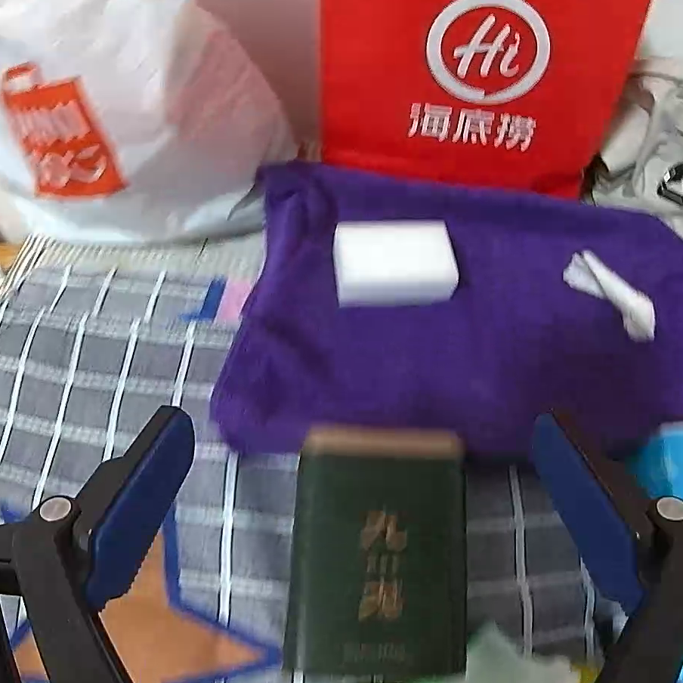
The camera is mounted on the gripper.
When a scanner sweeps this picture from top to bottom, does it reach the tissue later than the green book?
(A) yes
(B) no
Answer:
B
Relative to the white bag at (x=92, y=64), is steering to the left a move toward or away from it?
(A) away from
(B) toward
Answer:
B
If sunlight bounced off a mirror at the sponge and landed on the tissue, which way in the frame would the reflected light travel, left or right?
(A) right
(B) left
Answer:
A
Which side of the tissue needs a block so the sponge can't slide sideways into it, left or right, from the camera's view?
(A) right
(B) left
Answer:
B
